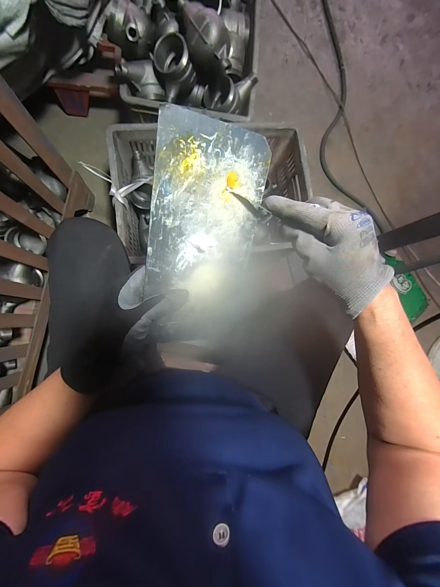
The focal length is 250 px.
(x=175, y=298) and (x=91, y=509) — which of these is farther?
(x=175, y=298)

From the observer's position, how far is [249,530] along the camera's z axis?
0.165 metres

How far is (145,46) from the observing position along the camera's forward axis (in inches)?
20.79

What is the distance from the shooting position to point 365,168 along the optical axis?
0.928 m

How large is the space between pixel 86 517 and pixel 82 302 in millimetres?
267

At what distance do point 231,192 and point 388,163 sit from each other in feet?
3.237

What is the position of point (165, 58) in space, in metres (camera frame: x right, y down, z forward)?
(-0.120, -0.516, 0.548)

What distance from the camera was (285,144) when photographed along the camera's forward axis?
66.3 centimetres

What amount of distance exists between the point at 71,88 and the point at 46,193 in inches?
14.95

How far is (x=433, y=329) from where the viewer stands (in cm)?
89.3

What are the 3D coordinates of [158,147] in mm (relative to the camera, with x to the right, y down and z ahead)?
(-53, -127, 217)

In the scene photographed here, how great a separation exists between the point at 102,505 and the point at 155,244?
20.8 centimetres

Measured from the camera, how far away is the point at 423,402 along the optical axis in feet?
0.792

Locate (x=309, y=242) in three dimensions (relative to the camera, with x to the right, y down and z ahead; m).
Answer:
(0.086, -0.049, 0.241)

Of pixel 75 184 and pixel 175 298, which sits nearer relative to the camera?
pixel 175 298

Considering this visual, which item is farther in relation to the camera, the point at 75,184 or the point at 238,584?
the point at 75,184

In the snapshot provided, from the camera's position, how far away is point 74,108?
73.5 centimetres

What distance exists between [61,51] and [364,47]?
42.05 inches

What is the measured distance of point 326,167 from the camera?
90.2cm

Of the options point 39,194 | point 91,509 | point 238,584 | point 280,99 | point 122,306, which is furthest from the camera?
point 280,99

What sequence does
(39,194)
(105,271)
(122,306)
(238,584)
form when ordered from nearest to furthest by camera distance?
(238,584), (122,306), (105,271), (39,194)

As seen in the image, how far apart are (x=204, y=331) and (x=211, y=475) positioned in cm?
15.1

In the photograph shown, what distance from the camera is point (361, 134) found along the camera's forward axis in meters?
0.928
